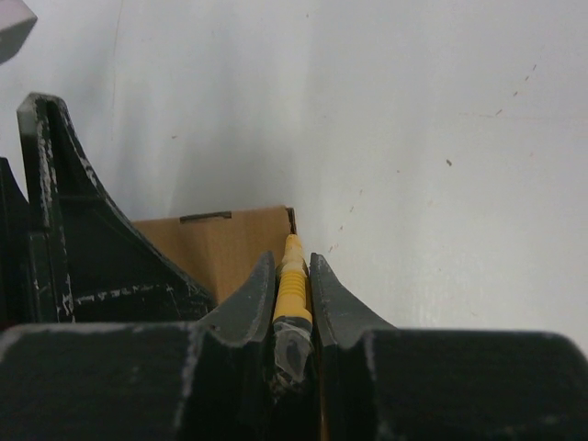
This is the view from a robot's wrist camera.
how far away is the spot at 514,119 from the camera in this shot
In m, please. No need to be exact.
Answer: 0.26
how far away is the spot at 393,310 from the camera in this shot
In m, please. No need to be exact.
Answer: 0.24
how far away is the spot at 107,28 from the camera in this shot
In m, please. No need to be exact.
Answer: 0.29
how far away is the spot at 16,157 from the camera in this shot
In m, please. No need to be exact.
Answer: 0.28
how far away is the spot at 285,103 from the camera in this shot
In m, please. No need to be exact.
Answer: 0.27
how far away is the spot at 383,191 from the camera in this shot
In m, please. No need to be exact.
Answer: 0.25
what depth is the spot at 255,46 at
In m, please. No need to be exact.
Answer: 0.28
